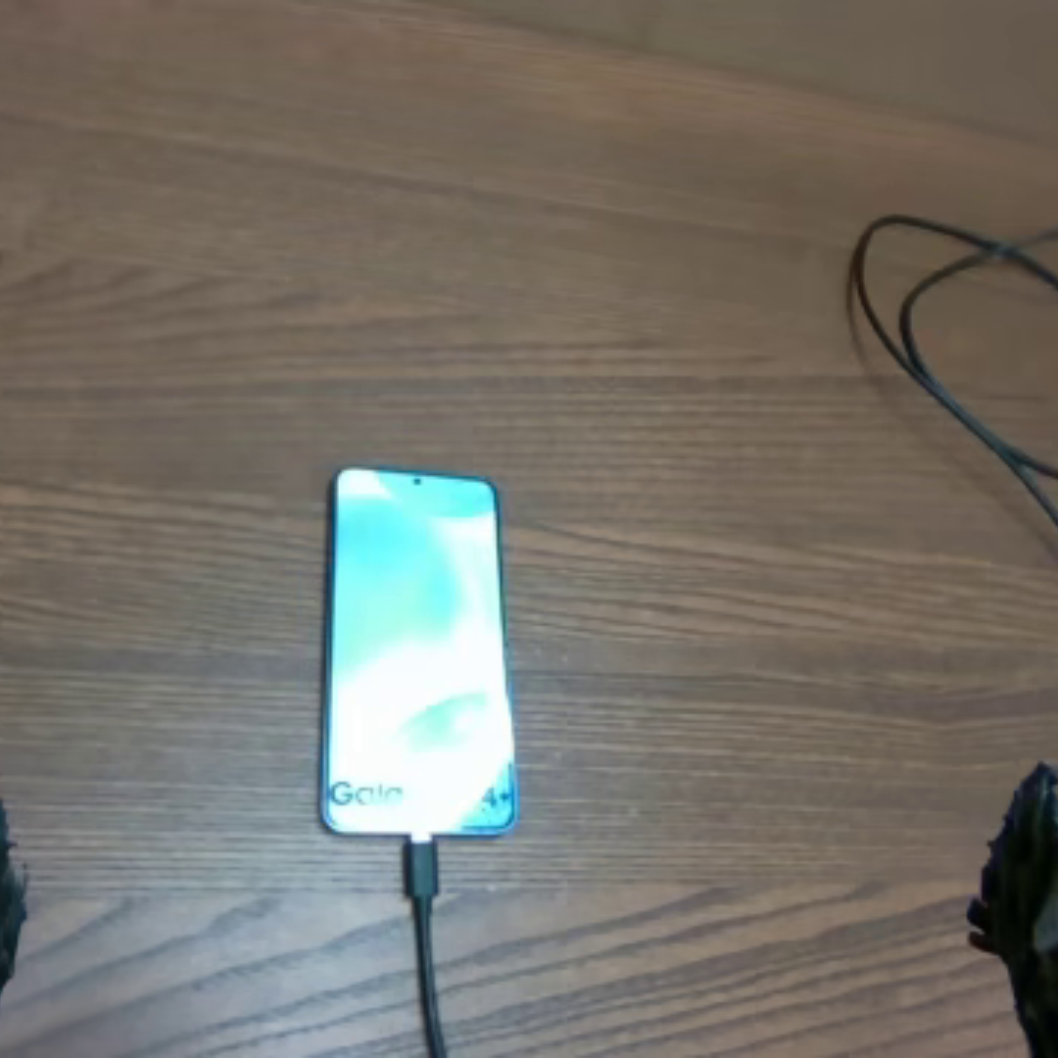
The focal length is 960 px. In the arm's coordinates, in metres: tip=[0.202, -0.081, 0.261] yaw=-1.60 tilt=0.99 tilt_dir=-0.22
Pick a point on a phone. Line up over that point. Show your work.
Phone: at (418, 689)
Spot straight below the gripper: (240, 999)
Offset right in the picture ≈ 0.057 m
Offset up in the picture ≈ 0.114 m
Picture right, in the arm's axes = (cos(yaw), sin(yaw)) = (cos(-1.60), sin(-1.60)) = (-0.029, -1.000)
Picture up, in the arm's axes = (-sin(yaw), cos(yaw)) = (1.000, -0.029)
Move = offset right × picture right + offset up × picture up = 0.057 × (-0.029, -1.000) + 0.114 × (1.000, -0.029) = (0.112, -0.060) m
Target = tip + move = (0.202, -0.081) + (0.112, -0.060) = (0.314, -0.141) m
Length of the move = √(0.112² + (-0.060)²) = 0.127 m
Lined up before moving (within 0.02 m)? 0.127 ≥ 0.02, so no
